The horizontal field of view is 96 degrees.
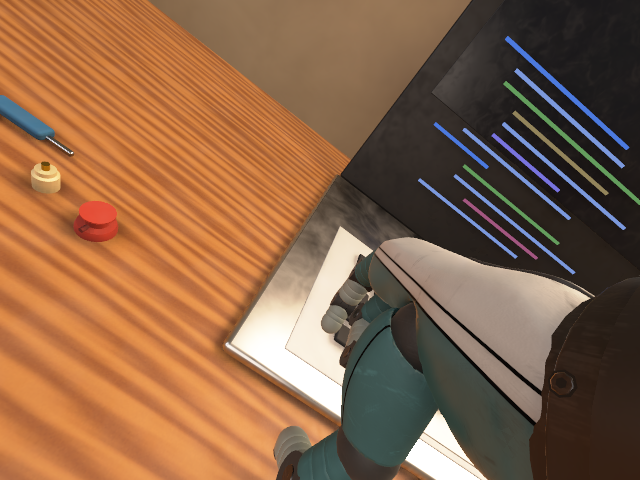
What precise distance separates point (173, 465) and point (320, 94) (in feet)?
5.313

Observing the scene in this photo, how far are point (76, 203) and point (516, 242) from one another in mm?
935

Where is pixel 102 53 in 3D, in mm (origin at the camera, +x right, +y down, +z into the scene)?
(-442, -379, 591)

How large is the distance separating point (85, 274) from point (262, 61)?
1565mm

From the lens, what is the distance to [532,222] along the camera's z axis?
759 mm

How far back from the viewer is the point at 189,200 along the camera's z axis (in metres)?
0.473

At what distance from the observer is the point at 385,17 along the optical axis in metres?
1.300

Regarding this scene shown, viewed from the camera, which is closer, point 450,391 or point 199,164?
point 450,391

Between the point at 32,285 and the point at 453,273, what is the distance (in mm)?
389

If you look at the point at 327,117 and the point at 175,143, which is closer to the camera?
the point at 175,143

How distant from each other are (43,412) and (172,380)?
9.9 cm

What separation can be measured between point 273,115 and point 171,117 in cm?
33.3

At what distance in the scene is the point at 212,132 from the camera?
2.059 feet

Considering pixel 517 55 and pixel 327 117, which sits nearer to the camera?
pixel 517 55

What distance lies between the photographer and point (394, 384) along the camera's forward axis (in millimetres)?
82

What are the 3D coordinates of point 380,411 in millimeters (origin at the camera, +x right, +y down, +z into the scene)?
(17, 50, 84)

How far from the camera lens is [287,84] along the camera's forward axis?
156.7 cm

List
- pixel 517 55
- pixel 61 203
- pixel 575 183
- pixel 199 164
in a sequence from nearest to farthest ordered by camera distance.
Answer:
1. pixel 61 203
2. pixel 199 164
3. pixel 517 55
4. pixel 575 183

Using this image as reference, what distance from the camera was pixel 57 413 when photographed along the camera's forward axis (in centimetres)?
24.6

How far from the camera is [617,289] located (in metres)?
0.049

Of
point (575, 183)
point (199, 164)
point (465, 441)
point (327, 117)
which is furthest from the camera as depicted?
point (327, 117)

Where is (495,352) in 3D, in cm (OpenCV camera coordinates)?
(3.4, 2.2, 5.6)

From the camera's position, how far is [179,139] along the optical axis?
1.817 feet
